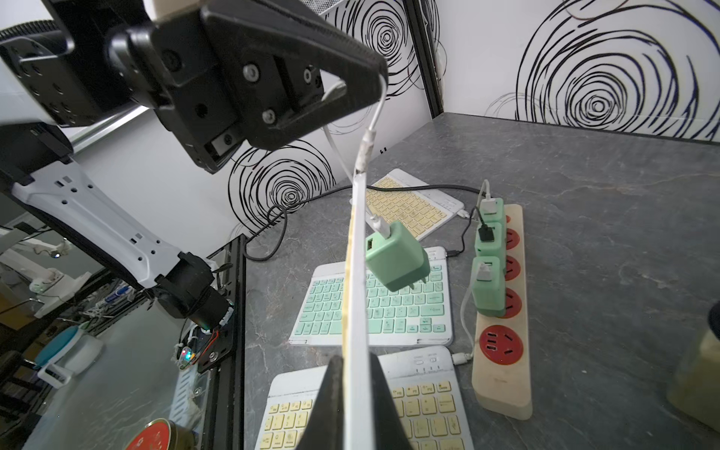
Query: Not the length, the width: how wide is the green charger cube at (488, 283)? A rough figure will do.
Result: Approximately 3 cm
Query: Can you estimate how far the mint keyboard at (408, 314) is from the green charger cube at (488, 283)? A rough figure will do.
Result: Approximately 13 cm
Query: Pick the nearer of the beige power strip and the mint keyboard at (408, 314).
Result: The beige power strip
